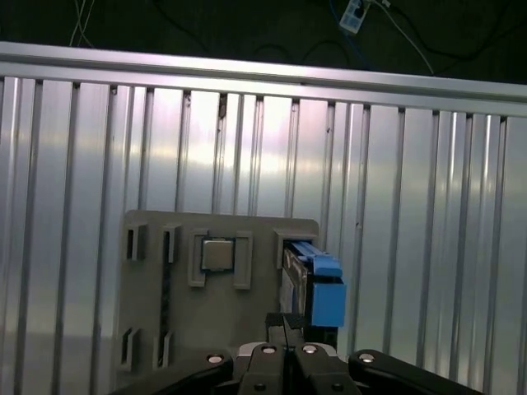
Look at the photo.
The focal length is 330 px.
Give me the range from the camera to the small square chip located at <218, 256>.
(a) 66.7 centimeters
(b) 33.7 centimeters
(b) 33.7 centimeters

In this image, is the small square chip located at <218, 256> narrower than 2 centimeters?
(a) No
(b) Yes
(a) No

